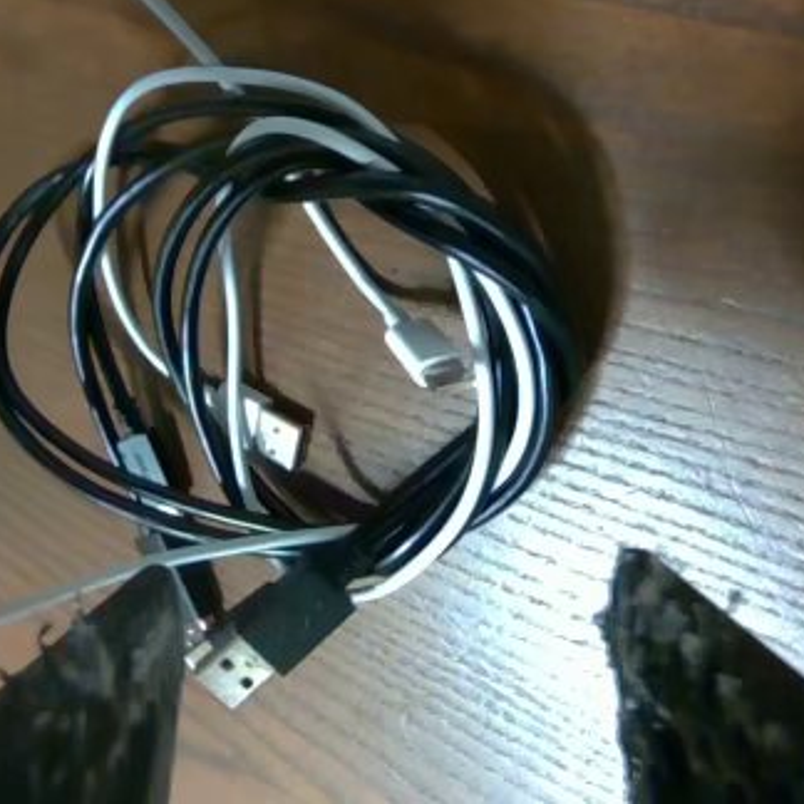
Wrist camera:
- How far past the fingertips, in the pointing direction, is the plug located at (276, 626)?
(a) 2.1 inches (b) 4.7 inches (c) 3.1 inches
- a
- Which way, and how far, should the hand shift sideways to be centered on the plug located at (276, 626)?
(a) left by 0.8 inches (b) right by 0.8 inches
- a
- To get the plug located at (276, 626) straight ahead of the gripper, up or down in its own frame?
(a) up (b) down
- b
